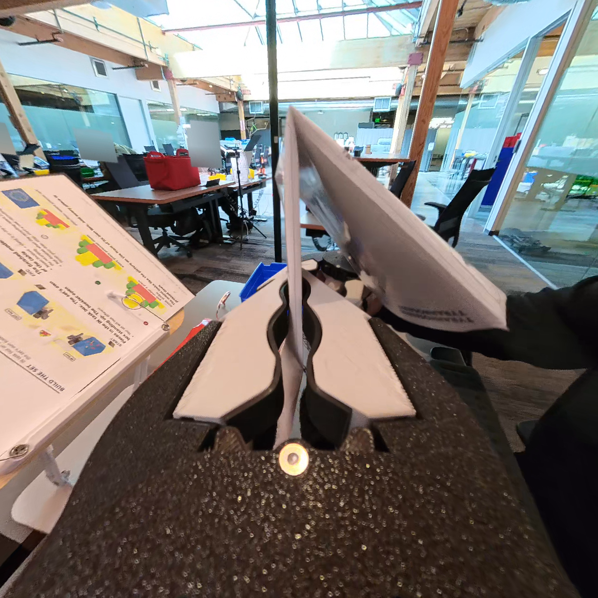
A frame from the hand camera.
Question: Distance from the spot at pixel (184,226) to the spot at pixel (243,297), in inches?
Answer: 112.1 inches

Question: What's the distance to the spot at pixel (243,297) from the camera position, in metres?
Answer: 0.631 metres

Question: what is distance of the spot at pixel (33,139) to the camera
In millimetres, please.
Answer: 4736 millimetres

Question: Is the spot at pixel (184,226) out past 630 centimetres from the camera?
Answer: no

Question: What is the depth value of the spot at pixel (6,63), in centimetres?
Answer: 449.0 centimetres

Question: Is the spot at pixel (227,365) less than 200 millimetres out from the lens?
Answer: yes

